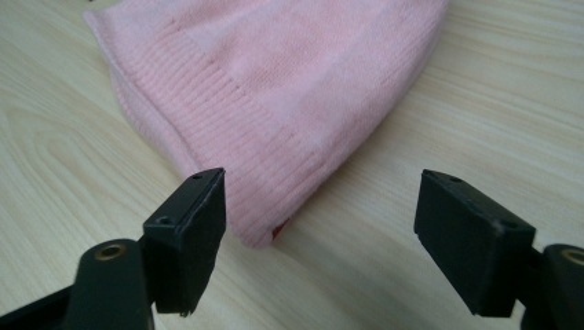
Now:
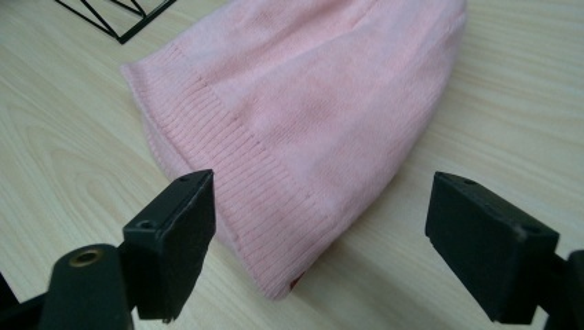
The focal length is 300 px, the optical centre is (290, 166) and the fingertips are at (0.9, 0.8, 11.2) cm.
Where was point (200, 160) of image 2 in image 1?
[173, 107]
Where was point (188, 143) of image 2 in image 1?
[159, 90]
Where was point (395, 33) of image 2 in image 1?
out of view
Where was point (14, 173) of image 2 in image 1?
out of view
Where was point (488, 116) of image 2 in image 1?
[488, 58]
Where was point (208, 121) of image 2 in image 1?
[182, 66]
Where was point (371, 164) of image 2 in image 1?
[362, 95]
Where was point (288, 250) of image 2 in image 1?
[270, 193]
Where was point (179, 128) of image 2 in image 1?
[150, 75]
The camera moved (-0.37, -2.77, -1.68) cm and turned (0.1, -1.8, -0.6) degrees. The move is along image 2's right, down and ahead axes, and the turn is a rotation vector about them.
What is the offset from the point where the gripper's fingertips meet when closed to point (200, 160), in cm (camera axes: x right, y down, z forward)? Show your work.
Same point in image 1: (173, 107)
Lens distortion: small
With the camera's turn undone = (173, 107) rotated by (-0.1, 1.8, 0.6) degrees = (184, 107)
Shift in y = 107 - 160 = -53 px
Pixels from centre = 107 - 166 = -59 px
Depth = (focal length * move down - pixels from centre * move ahead) / shift = (300 * (-2.77) - (-59) * (-1.68)) / (-53) = (-831 - 99.12) / (-53) = -930.12 / (-53) = 17.5 cm
Right of the camera = (x - centre x) * depth / focal length = (200 - 290) * 17.5 / 300 = -5.2 cm
Down from the camera = (y - centre y) * depth / focal length = (160 - 166) * 17.5 / 300 = -0.3 cm
From the fingertips = (right, down, depth) - fingertips = (-5.2, -0.3, 17.5) - (0.9, 0.8, 11.2) = (-6.1, -1.1, 6.3) cm
Between the fingers? no
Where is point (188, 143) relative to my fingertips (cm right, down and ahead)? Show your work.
Same point in image 1: (159, 90)
Lens distortion: small
With the camera's turn undone = (159, 90) rotated by (-0.1, 1.8, 0.6) degrees = (171, 90)
Shift in y = 90 - 143 = -53 px
Pixels from centre = 90 - 166 = -76 px
Depth = (focal length * move down - pixels from centre * move ahead) / shift = (300 * (-2.77) - (-76) * (-1.68)) / (-53) = (-831 - 127.68) / (-53) = -958.68 / (-53) = 18.1 cm
Right of the camera = (x - centre x) * depth / focal length = (188 - 290) * 18.1 / 300 = -6.2 cm
Down from the camera = (y - centre y) * depth / focal length = (143 - 166) * 18.1 / 300 = -1.4 cm
From the fingertips = (right, down, depth) - fingertips = (-6.2, -1.4, 18.1) - (0.9, 0.8, 11.2) = (-7.1, -2.2, 6.9) cm
Between the fingers? no
